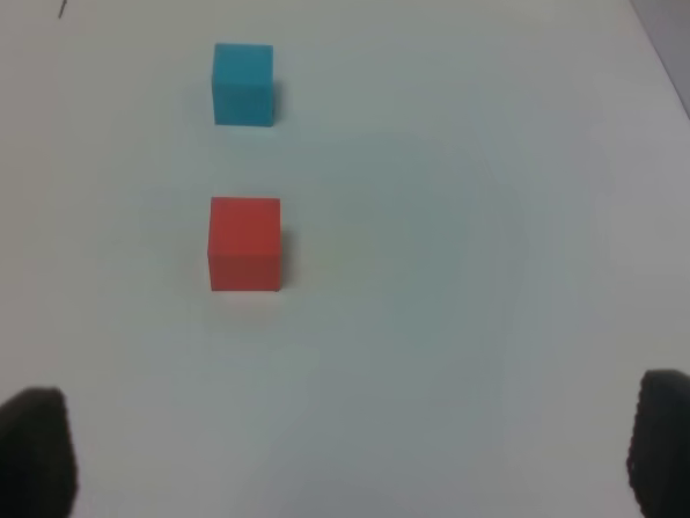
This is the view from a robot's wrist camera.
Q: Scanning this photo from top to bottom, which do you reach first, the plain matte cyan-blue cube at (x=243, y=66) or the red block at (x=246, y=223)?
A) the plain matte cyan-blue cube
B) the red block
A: A
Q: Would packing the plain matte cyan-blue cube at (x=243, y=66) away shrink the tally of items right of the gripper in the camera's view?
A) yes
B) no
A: B
